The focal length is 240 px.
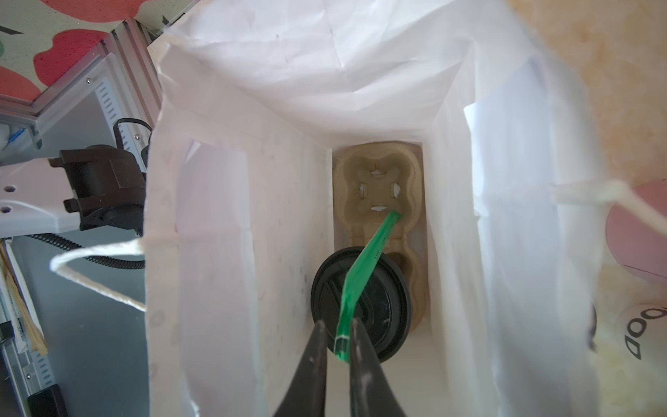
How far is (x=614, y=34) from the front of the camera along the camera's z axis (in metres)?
0.257

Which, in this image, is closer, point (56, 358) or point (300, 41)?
point (300, 41)

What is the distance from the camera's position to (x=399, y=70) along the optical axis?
11.0 centimetres

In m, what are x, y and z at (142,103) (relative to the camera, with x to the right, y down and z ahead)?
(-0.339, -0.175, 0.415)

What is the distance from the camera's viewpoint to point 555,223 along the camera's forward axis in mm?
62

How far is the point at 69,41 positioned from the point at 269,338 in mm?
614

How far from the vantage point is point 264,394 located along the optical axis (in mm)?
130

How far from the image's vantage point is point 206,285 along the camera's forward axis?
10.6cm

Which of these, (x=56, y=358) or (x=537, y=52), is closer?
(x=537, y=52)

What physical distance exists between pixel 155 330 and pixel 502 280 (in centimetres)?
13.1

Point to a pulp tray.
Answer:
(379, 172)

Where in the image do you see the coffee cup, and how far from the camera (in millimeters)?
(388, 300), 187 millimeters

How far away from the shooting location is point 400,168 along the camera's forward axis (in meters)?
0.290

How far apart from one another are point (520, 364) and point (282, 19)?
0.143 m

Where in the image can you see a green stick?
(372,249)

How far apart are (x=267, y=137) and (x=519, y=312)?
145 millimetres

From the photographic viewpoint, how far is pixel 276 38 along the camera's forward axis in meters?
0.089

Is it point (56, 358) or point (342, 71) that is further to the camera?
point (56, 358)

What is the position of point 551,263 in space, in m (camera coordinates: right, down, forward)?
(0.060, 0.014, 0.064)

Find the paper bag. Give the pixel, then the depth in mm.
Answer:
(288, 89), 121 mm

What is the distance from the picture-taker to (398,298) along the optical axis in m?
0.187
